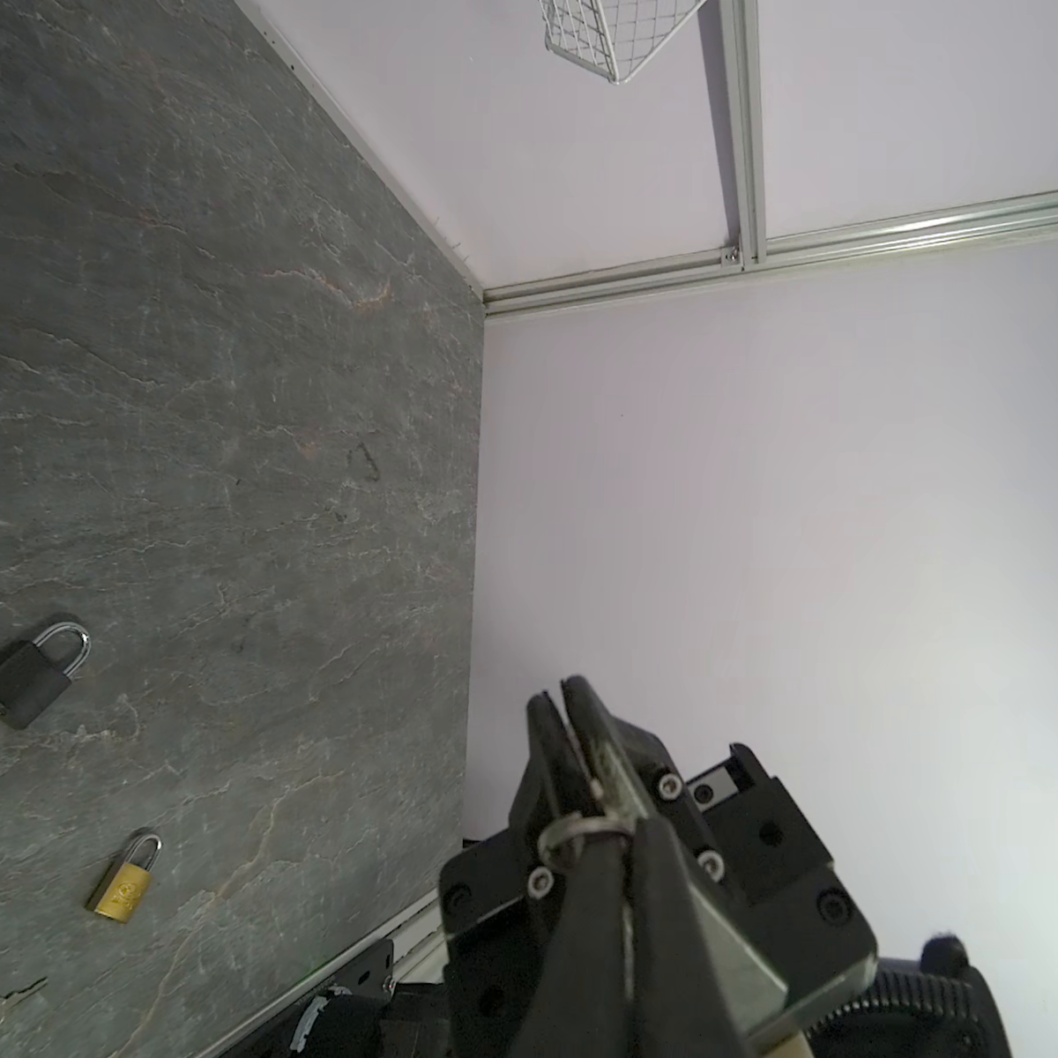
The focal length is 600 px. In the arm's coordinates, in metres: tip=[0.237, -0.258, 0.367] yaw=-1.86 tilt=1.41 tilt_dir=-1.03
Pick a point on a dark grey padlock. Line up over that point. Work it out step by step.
Dark grey padlock: pixel (18, 685)
Spot straight below the gripper: left of the image
Gap right in the image ≈ 0.127 m
Gap up in the image ≈ 0.048 m
Image right, in the arm's axes = (cos(yaw), sin(yaw)) = (cos(-1.86), sin(-1.86)) = (-0.285, -0.958)
Image up, in the arm's axes = (-sin(yaw), cos(yaw)) = (0.958, -0.285)
Move = gap right · image right + gap up · image up = 0.127 · (-0.285, -0.958) + 0.048 · (0.958, -0.285) = (0.010, -0.135) m
Goal = tip + move = (0.237, -0.258) + (0.010, -0.135) = (0.247, -0.393) m
Distance to move = √(0.010² + (-0.135)²) = 0.135 m
Lined up before the move (within 0.02 m)? 0.135 ≥ 0.02, so no
